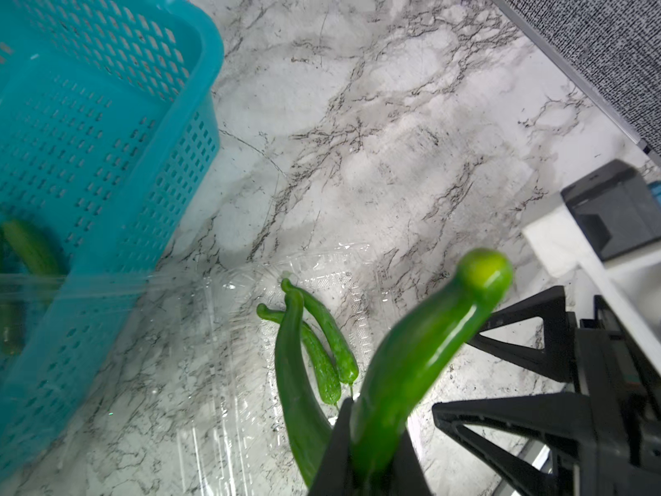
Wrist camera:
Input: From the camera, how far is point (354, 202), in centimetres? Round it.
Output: 27 cm
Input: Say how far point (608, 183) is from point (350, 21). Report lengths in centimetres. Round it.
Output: 31 cm
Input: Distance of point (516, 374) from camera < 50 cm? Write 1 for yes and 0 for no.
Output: 1
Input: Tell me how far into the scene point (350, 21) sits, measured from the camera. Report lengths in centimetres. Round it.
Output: 31 cm
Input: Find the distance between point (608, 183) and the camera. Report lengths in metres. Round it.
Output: 0.09 m
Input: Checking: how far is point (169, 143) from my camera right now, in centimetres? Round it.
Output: 18 cm
